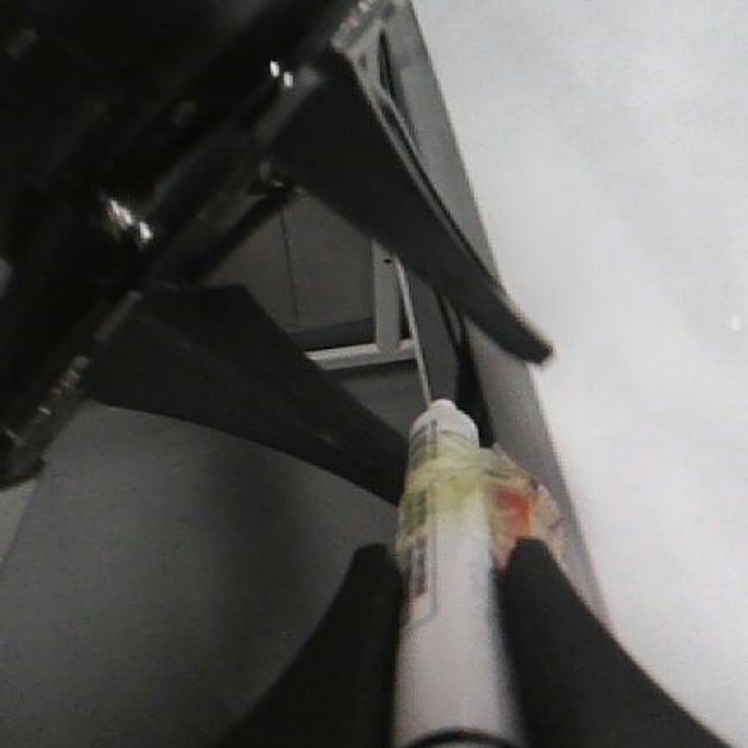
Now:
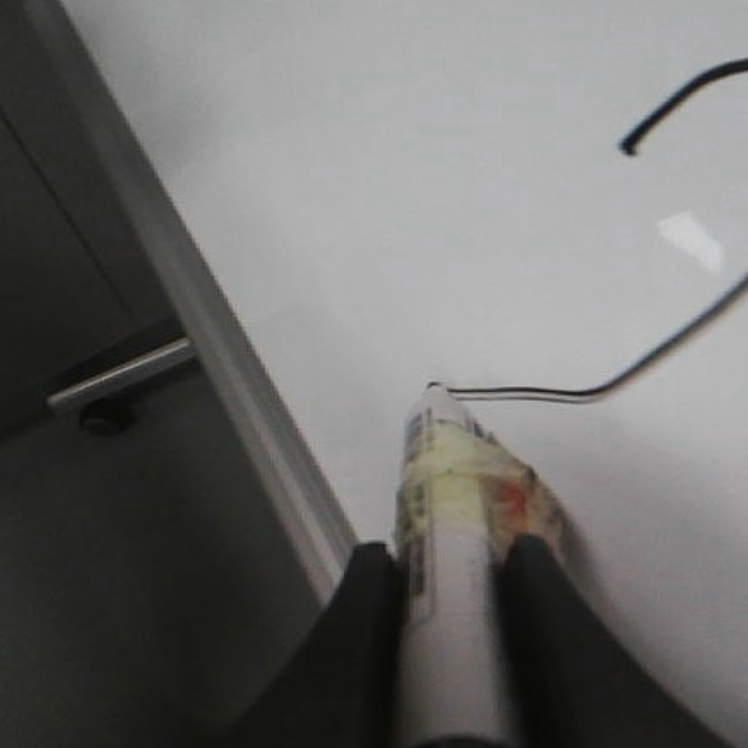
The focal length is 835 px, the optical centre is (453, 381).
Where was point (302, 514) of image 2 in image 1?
hidden
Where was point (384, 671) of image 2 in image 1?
on the gripper
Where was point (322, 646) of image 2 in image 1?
on the gripper
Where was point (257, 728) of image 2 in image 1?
on the gripper
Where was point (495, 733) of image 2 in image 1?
on the gripper
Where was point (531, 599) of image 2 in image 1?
on the gripper
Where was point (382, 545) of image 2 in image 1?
on the gripper
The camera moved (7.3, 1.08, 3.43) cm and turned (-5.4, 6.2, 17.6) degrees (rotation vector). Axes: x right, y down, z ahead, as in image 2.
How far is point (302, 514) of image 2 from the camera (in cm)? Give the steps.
Match in image 1: hidden, so can't triangulate
Depth ≈ 22.0 cm
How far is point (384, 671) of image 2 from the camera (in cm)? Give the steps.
Match in image 1: it moves with the camera, so can't triangulate
Depth ≈ 8.6 cm
